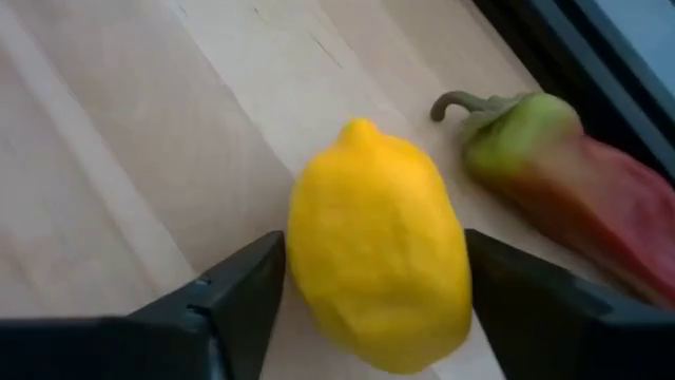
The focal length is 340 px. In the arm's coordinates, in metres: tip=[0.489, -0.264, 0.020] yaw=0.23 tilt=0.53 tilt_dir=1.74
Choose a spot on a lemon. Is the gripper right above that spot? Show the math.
Lemon: pixel (378, 244)
Spot straight below the gripper: (370, 248)
Offset right in the picture ≈ -0.002 m
Offset up in the picture ≈ 0.001 m
Picture right, in the arm's axes = (cos(yaw), sin(yaw)) = (cos(0.23), sin(0.23)) = (0.974, 0.228)
Picture up, in the arm's axes = (-sin(yaw), cos(yaw)) = (-0.228, 0.974)
Move = offset right × picture right + offset up × picture up = -0.002 × (0.974, 0.228) + 0.001 × (-0.228, 0.974) = (-0.002, 0.001) m
Goal = tip + move = (0.489, -0.264) + (-0.002, 0.001) = (0.487, -0.263) m
Length of the move = √((-0.002)² + 0.001²) = 0.002 m
Lined up (within 0.02 m)? 0.002 < 0.02, so yes
